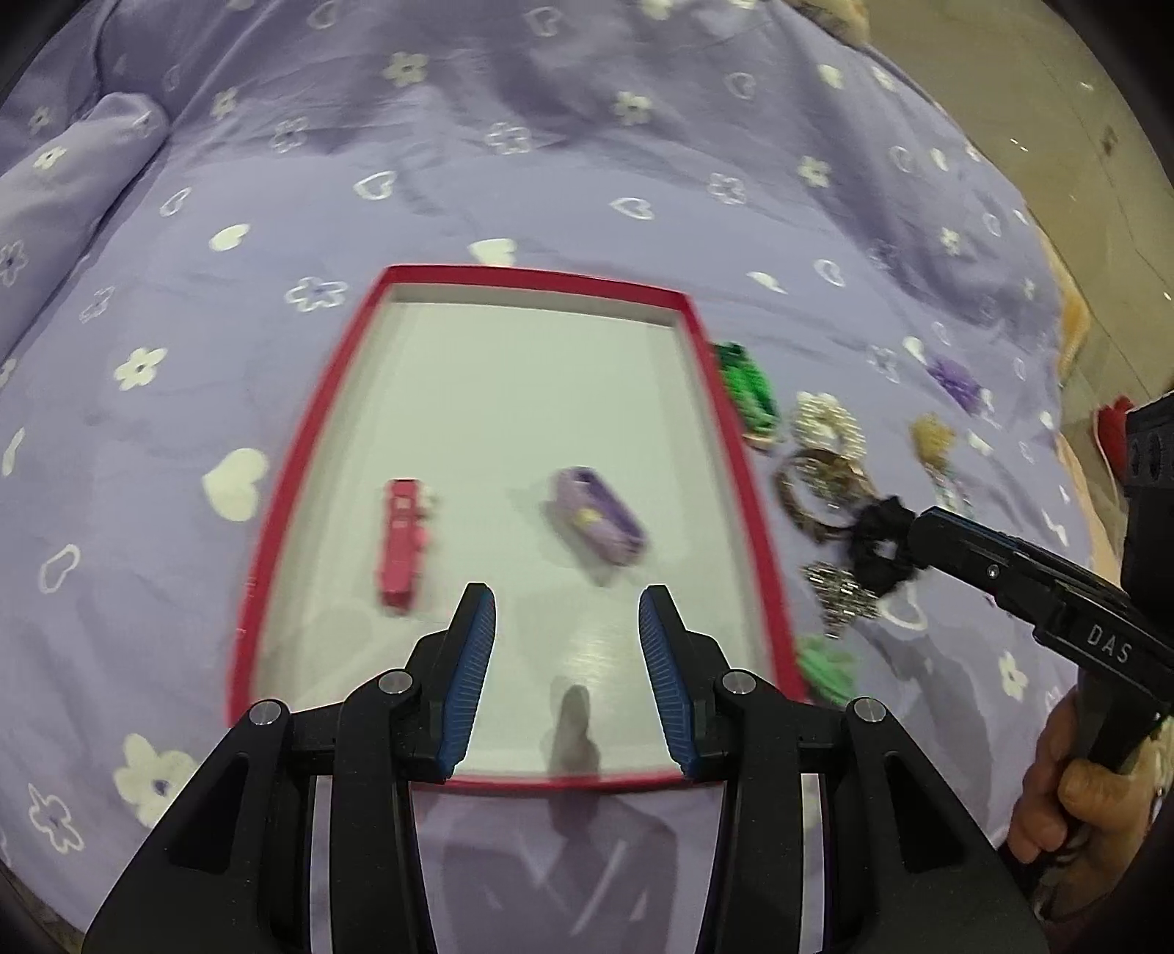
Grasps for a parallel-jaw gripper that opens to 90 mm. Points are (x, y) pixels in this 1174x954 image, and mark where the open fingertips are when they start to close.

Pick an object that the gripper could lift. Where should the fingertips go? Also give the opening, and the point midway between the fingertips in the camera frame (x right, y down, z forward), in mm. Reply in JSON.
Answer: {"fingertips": [[536, 465], [660, 580]], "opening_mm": 80, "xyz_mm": [13, 17, 206]}

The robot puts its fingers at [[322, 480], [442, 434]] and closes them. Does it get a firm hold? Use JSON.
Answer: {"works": false, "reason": "misses"}

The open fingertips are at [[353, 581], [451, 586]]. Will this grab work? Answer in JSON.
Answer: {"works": true}

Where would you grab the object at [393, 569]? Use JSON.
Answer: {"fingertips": [[385, 639], [423, 465]]}

